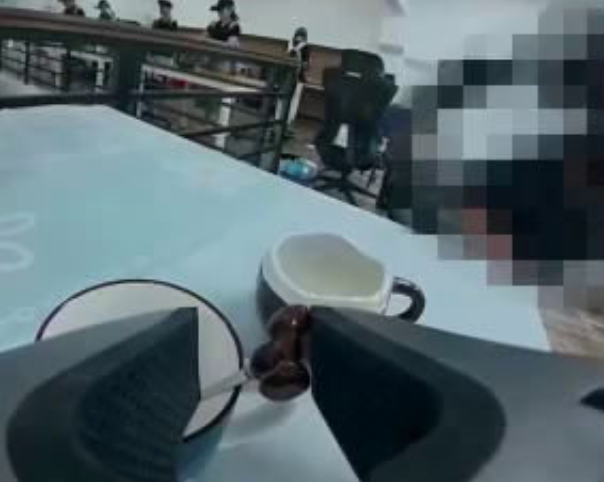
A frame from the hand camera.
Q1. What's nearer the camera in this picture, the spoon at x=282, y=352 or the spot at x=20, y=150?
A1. the spoon at x=282, y=352

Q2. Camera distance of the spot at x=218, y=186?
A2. around 49.4 centimeters

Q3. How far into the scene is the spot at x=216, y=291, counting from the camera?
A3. around 29.5 centimeters

